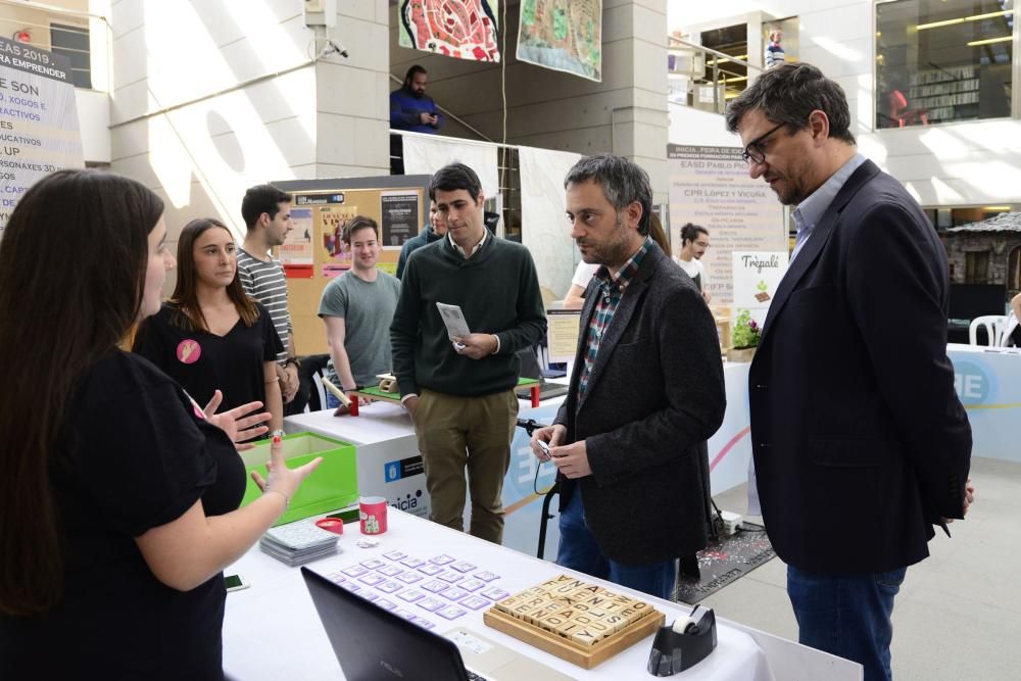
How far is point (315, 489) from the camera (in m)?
2.016
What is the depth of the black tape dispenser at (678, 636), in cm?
117.5
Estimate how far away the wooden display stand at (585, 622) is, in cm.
125.9
